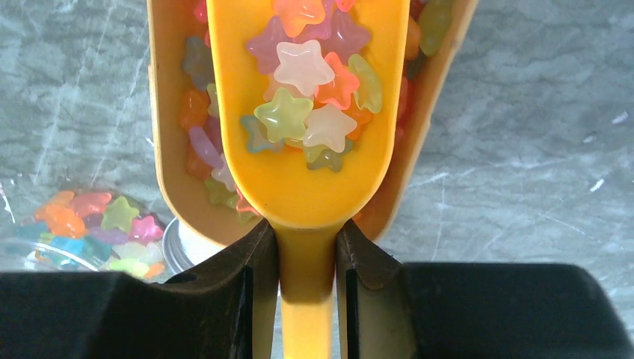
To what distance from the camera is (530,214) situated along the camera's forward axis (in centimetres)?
18.8

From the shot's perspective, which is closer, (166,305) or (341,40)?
(166,305)

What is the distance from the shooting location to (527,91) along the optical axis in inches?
5.99

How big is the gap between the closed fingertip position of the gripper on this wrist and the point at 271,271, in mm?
39

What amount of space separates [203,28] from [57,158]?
12.6 cm

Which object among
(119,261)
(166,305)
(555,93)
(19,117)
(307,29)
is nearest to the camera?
(166,305)

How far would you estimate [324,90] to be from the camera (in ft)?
0.371

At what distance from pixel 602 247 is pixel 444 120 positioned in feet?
0.455

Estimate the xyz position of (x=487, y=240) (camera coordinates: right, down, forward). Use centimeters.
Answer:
(10.2, 3.9, 20.0)

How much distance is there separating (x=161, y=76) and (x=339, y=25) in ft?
0.222

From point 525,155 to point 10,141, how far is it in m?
0.282

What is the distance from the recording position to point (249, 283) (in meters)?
0.082

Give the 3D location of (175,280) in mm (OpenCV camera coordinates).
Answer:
(-33, 23, 71)

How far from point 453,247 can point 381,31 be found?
0.150 meters

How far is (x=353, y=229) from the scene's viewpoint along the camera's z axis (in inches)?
4.62

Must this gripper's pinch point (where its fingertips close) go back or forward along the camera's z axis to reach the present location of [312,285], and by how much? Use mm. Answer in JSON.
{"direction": "back", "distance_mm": 22}

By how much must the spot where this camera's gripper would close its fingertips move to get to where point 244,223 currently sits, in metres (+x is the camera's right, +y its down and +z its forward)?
(-0.035, 0.005, 0.018)

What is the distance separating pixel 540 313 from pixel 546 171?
0.571 ft

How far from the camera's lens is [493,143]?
0.547 ft

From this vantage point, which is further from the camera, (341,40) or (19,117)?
(19,117)

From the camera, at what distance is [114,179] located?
19.1 cm

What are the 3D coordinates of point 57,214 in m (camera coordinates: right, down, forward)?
(-0.145, 0.020, 0.176)

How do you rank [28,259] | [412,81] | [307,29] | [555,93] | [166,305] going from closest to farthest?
[166,305] < [307,29] < [412,81] < [555,93] < [28,259]

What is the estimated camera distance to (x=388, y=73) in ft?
0.345

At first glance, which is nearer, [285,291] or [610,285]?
[285,291]

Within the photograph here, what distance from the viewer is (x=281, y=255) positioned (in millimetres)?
125

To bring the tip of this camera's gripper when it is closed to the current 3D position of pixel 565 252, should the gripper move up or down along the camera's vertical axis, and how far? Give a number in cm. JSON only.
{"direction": "down", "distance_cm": 2.8}
